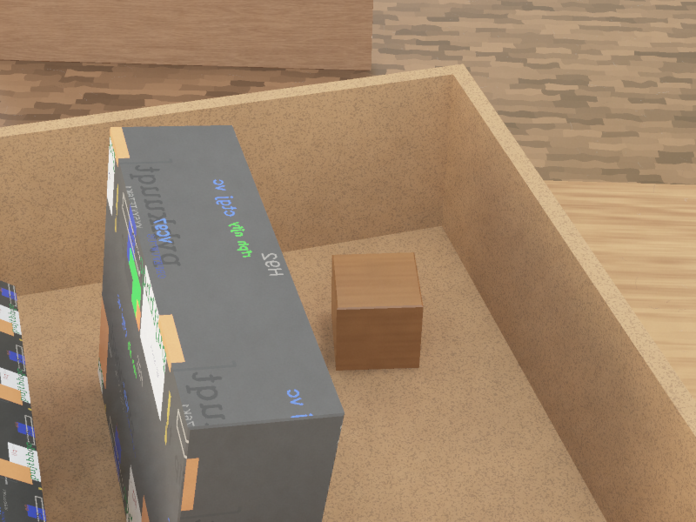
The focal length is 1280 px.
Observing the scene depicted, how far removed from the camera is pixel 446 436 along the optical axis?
2.333 ft

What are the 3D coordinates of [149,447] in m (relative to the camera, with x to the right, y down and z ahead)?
(-0.088, 0.083, 0.569)

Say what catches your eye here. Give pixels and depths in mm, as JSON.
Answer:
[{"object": "block", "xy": [376, 311], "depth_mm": 722}]

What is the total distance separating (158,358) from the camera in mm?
534

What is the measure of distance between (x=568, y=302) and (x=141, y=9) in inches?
79.38

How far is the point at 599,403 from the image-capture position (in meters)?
0.649

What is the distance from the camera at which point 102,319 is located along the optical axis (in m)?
0.703

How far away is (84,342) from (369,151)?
0.210 metres

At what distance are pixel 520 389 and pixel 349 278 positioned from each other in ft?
0.386

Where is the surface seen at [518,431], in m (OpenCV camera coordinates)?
(0.095, 0.095, 0.714)

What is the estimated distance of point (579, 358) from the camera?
66.5 centimetres

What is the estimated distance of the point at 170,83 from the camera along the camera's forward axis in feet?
8.433

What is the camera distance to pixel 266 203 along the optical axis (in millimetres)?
807

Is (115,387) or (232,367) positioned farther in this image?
(115,387)

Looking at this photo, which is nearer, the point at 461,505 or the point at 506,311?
the point at 461,505

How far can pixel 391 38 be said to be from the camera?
8.939ft

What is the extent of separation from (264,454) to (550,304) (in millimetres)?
245

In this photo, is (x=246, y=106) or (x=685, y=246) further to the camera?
(x=685, y=246)
